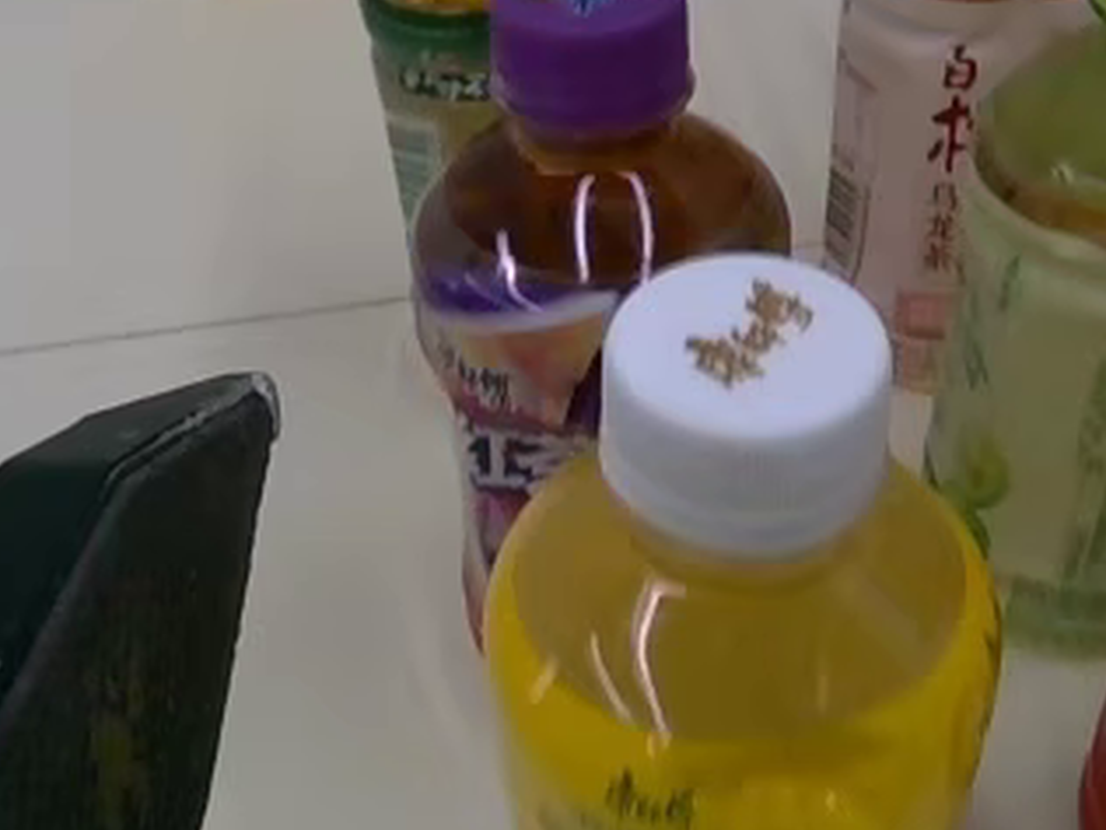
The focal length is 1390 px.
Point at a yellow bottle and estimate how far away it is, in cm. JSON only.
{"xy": [736, 775], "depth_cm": 14.9}
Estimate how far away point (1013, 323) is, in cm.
24.2
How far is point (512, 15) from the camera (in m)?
0.20
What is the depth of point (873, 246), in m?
0.33
